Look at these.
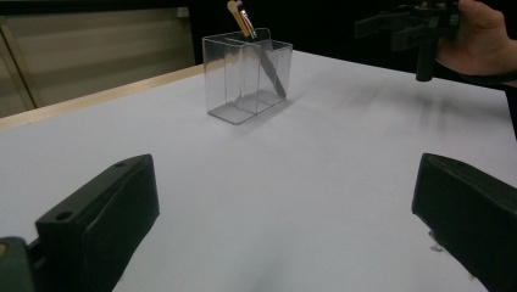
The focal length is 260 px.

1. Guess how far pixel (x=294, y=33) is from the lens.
Approximately 984 mm.
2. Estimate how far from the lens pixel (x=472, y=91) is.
Approximately 503 mm.
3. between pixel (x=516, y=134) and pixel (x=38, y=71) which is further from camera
Pixel (x=38, y=71).
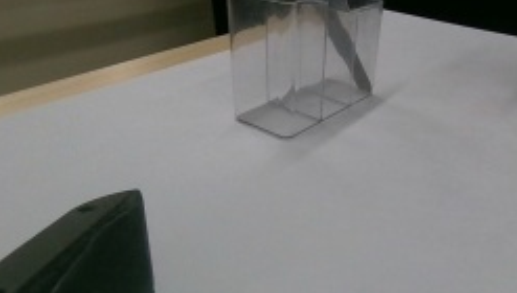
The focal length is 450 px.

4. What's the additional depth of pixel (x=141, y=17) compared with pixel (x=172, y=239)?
Approximately 1440 mm.
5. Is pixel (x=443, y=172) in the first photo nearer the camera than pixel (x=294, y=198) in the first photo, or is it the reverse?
Pixel (x=443, y=172) in the first photo.
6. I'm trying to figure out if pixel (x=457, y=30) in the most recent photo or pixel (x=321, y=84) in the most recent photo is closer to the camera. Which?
Pixel (x=321, y=84) in the most recent photo.
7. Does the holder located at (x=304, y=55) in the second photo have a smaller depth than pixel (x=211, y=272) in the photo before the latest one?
Nope.
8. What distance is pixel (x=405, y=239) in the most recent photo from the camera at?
Approximately 241 mm.
